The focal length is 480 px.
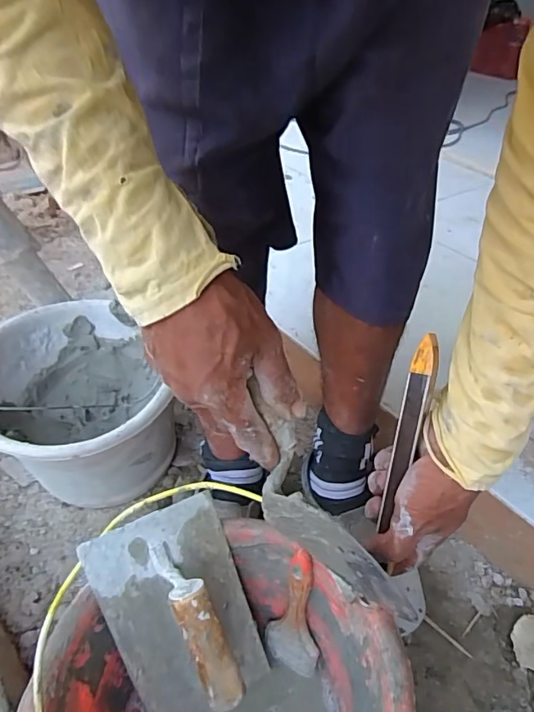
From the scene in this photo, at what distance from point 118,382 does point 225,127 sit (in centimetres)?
47.8

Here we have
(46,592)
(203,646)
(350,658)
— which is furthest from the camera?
(46,592)

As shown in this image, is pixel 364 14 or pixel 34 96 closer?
pixel 34 96

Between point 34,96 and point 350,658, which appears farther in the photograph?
point 350,658

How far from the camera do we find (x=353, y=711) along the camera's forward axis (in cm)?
39.0

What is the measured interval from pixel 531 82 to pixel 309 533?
11.87 inches

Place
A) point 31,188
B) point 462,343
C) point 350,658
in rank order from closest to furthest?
point 462,343 → point 350,658 → point 31,188

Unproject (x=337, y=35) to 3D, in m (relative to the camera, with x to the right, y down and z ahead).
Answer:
(0.058, -0.234, 0.395)

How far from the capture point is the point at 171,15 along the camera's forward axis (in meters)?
0.399

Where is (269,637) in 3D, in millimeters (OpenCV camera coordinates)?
(5, 301, 476)

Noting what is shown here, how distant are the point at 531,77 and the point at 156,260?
22.2 centimetres

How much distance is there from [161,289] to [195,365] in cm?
4.9

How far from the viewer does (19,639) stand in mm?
543

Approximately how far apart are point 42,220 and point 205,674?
130.7cm

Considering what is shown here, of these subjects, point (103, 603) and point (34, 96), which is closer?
point (34, 96)

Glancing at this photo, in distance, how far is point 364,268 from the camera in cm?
46.7

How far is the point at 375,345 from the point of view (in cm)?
51.6

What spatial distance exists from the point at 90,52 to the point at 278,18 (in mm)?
175

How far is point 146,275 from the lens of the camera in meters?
0.310

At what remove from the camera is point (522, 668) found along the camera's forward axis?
0.476 m

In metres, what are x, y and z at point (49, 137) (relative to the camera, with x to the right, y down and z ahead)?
(-0.111, -0.112, 0.297)

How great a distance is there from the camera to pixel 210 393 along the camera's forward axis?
315 mm

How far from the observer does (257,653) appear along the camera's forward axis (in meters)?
0.463
